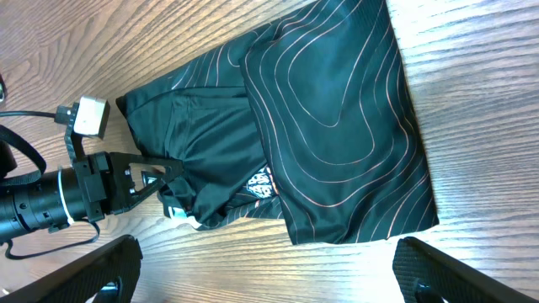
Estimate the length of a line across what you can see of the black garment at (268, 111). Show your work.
Real size ~ 20.8 cm
Opposite edges: (248, 33), (302, 242)
Size in pixels = sqrt((302 - 248)**2 + (242 - 33)**2) = 216 px
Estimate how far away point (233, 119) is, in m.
0.28
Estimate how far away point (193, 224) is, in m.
0.35
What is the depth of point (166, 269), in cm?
44.6
